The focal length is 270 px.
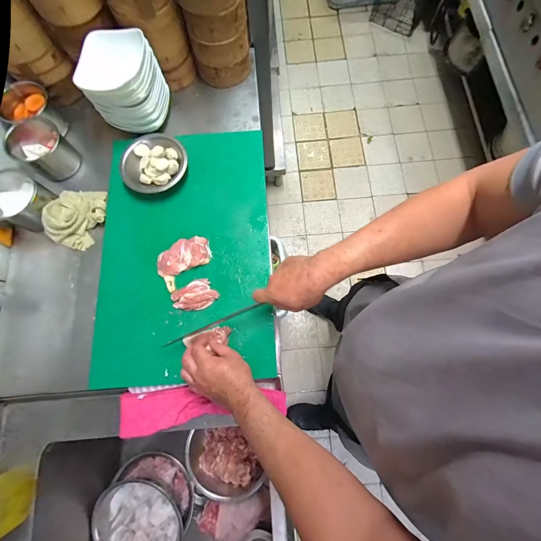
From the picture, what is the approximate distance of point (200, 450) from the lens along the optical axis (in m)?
0.81

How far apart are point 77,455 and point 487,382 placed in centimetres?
98.2

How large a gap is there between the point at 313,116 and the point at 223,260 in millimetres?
1489

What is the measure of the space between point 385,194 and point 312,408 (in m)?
1.23

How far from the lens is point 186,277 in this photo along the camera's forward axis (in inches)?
23.35

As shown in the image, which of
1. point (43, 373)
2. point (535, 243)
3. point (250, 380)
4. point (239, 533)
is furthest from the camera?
point (239, 533)

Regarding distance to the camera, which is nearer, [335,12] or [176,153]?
[176,153]

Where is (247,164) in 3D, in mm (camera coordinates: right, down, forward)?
(-56, -258, 654)

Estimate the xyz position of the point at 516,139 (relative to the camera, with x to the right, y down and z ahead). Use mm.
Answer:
(1253, -664, 1346)

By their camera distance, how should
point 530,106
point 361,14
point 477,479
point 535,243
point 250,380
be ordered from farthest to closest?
point 361,14 > point 530,106 > point 250,380 > point 535,243 > point 477,479

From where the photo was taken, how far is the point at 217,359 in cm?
48.7

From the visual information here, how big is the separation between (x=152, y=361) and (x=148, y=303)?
0.395 ft

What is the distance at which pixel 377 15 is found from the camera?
73.43 inches

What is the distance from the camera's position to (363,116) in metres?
1.70

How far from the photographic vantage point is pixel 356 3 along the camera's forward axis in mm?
1816

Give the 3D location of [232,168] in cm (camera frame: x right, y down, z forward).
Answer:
(-9.0, -24.3, 64.4)

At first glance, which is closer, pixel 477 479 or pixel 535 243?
pixel 477 479

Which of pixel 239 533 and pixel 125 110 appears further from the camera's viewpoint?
pixel 239 533

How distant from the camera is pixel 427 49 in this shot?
70.89 inches

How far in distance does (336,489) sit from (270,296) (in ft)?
0.88

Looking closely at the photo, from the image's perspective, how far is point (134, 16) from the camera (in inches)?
22.19

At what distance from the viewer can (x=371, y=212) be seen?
5.049 feet

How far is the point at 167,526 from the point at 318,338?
919 mm
